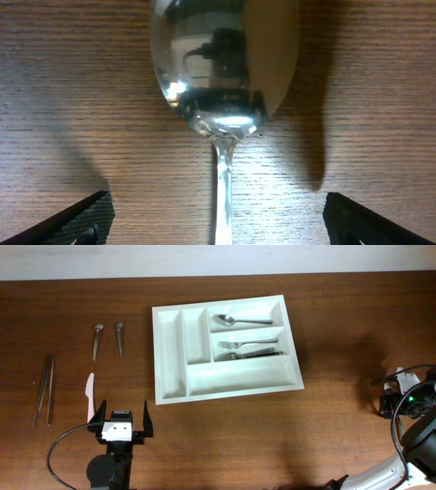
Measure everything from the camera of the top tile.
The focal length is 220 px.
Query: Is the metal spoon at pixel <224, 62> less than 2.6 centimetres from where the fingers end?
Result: No.
